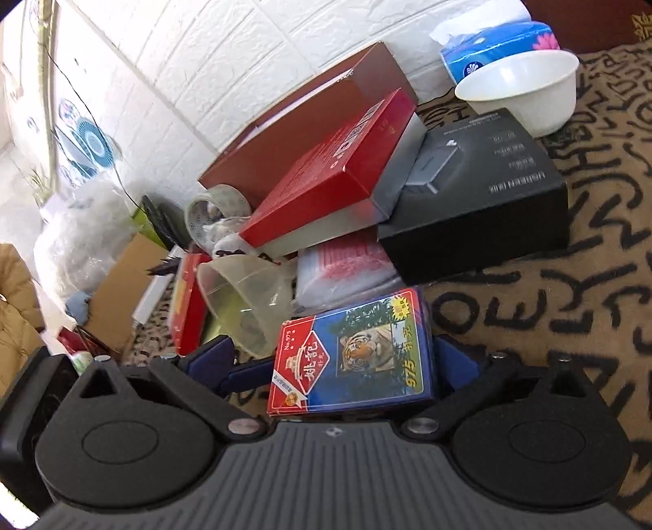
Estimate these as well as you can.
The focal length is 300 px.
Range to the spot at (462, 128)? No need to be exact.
approx. 0.17 m

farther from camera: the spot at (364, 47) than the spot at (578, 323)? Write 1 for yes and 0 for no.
1

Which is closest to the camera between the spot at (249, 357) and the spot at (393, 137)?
the spot at (393, 137)

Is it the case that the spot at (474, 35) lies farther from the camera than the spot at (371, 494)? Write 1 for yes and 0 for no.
1

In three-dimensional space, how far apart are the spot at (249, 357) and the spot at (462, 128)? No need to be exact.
approx. 0.24 m

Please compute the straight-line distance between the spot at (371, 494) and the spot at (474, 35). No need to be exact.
approx. 0.37 m

